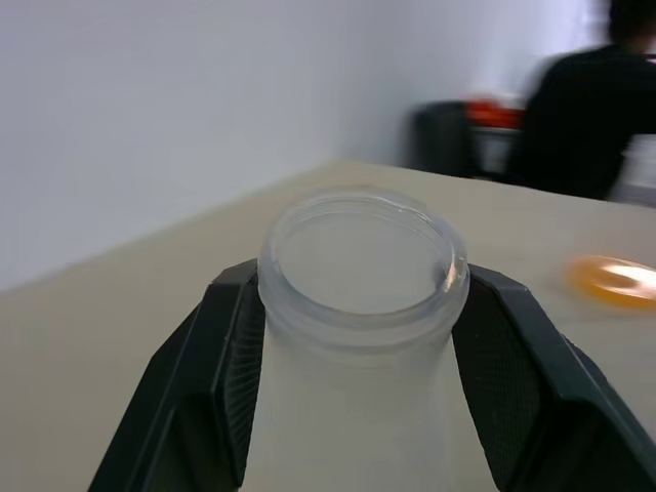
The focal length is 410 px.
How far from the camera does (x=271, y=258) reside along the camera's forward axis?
84 millimetres

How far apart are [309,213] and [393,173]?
0.763m

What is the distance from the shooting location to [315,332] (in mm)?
75

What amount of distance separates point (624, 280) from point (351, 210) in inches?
17.46

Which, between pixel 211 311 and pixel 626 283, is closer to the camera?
pixel 211 311

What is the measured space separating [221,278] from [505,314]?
52mm

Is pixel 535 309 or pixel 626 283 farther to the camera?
pixel 626 283

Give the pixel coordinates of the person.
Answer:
(595,114)

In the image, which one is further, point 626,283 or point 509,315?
point 626,283

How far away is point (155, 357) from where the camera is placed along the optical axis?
0.065 meters

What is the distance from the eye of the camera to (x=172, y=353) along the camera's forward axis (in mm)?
64

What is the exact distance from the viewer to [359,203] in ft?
0.329

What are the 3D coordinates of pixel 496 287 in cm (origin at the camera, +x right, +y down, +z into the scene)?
(3.1, 0.7, 7.5)

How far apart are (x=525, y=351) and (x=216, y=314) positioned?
5.1 cm

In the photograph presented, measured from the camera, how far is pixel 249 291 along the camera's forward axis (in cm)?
7.5

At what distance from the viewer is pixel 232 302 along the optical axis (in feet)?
0.232

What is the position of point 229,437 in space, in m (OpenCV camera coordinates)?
(-0.015, 0.030, 0.063)

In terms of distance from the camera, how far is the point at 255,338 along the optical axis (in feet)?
0.247
